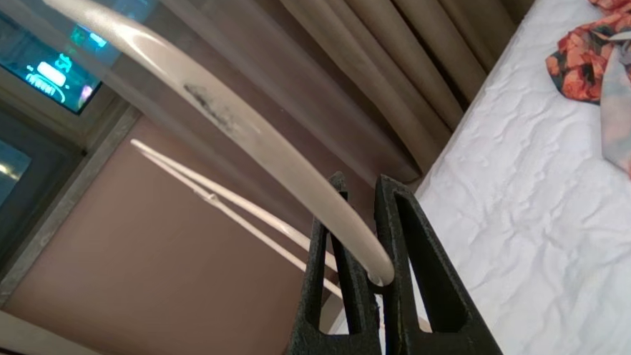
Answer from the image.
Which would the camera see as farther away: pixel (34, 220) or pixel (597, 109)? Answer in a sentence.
I'd go with pixel (34, 220).
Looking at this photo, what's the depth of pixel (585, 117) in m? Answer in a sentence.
That's 0.9 m.
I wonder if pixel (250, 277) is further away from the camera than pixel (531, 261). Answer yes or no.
yes
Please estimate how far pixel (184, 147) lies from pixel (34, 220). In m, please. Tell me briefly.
Around 0.5 m.
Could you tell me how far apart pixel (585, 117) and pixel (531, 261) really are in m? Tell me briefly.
0.3 m or so.
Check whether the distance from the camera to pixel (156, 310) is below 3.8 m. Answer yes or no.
yes
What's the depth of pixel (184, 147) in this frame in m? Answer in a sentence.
That's 1.6 m.
